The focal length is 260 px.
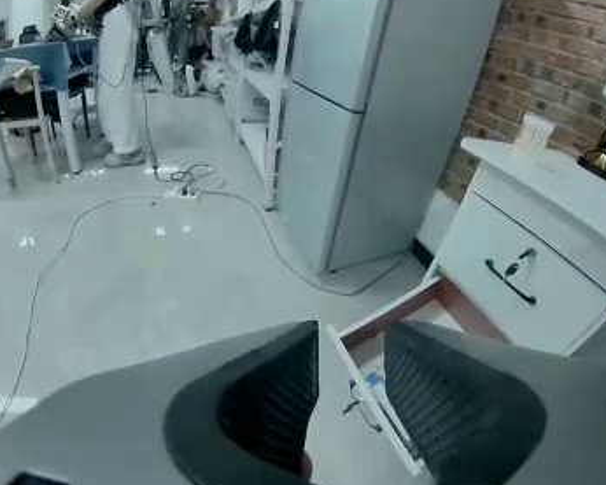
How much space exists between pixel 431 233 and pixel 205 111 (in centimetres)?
284.5

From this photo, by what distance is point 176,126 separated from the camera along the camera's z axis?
7.761ft

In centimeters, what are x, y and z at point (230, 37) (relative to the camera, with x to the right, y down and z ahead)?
(-83.8, -207.0, 225.9)

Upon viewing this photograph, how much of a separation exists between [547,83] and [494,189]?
0.697 m

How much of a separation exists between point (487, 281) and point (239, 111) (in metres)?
2.219

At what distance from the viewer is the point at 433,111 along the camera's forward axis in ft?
2.663

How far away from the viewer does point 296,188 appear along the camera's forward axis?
1.183 meters

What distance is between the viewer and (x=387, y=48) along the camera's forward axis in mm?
594

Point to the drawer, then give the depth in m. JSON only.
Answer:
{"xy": [401, 302], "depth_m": 0.613}

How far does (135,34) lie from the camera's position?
120.0 centimetres

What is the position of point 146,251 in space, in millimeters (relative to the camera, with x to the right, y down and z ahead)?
(-725, 58, 1188)

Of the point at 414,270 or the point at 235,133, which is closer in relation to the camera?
the point at 414,270

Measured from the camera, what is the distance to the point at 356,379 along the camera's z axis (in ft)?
1.549

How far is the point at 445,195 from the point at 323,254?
0.662 meters

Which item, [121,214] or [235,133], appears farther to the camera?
[235,133]

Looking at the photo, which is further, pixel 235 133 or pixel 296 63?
pixel 235 133

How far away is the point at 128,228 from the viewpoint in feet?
4.196

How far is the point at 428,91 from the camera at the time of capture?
745 mm
